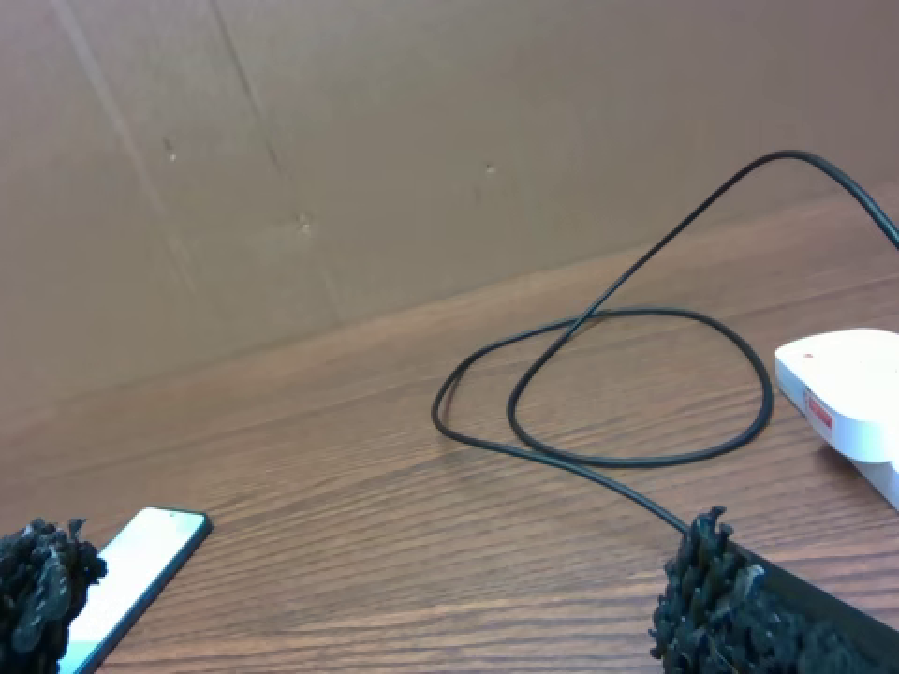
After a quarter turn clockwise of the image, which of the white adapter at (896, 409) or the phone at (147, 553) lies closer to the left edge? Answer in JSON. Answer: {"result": "the phone"}
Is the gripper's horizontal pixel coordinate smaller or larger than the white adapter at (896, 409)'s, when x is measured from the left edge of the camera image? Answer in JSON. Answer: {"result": "smaller"}
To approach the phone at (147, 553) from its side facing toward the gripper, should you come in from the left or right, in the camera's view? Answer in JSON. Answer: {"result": "right"}
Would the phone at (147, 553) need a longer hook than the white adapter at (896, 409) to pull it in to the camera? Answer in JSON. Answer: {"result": "yes"}
